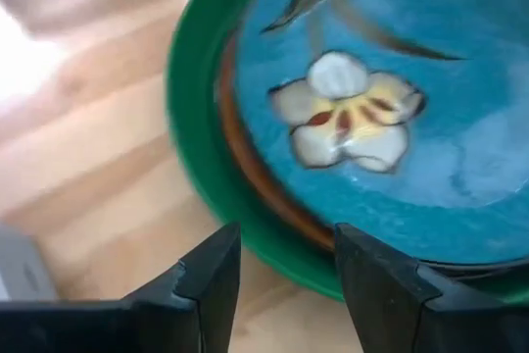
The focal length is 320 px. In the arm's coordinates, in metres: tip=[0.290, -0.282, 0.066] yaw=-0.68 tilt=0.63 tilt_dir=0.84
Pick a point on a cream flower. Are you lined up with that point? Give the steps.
Cream flower: at (347, 107)
Spot straight below the gripper: (278, 244)
Offset right in the picture ≈ 0.041 m
Offset up in the picture ≈ 0.076 m
Picture right, in the arm's axes = (cos(yaw), sin(yaw)) = (cos(-0.68), sin(-0.68)) = (0.778, -0.629)
Picture up, in the arm's axes = (-sin(yaw), cos(yaw)) = (0.629, 0.778)
Move = offset right × picture right + offset up × picture up = 0.041 × (0.778, -0.629) + 0.076 × (0.629, 0.778) = (0.080, 0.033) m
Goal = tip + move = (0.290, -0.282) + (0.080, 0.033) = (0.370, -0.249) m
Distance to move = √(0.080² + 0.033²) = 0.087 m
Lined up (within 0.02 m)? 0.087 ≥ 0.02, so no
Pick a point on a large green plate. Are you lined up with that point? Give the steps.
Large green plate: at (272, 239)
Spot straight below the gripper: (278, 244)
Offset right in the picture ≈ -0.002 m
Offset up in the picture ≈ 0.002 m
Picture right, in the arm's axes = (cos(yaw), sin(yaw)) = (cos(-0.68), sin(-0.68)) = (0.778, -0.629)
Picture up, in the arm's axes = (-sin(yaw), cos(yaw)) = (0.629, 0.778)
Move = offset right × picture right + offset up × picture up = -0.002 × (0.778, -0.629) + 0.002 × (0.629, 0.778) = (0.000, 0.003) m
Goal = tip + move = (0.290, -0.282) + (0.000, 0.003) = (0.290, -0.279) m
Distance to move = √(0.000² + 0.003²) = 0.003 m
Lined up (within 0.02 m)? 0.003 < 0.02, so yes
